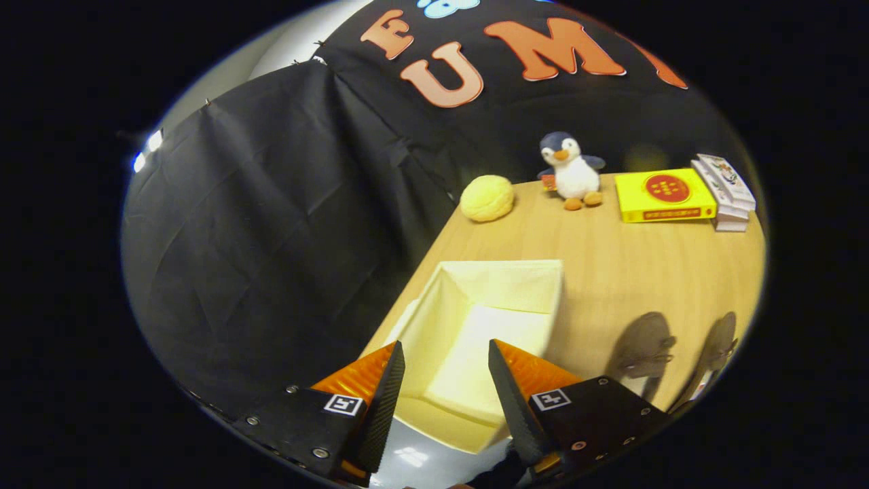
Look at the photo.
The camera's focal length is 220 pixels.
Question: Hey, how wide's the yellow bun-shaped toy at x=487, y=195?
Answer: 15.2cm

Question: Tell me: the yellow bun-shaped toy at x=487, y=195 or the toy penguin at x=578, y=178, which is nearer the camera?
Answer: the toy penguin

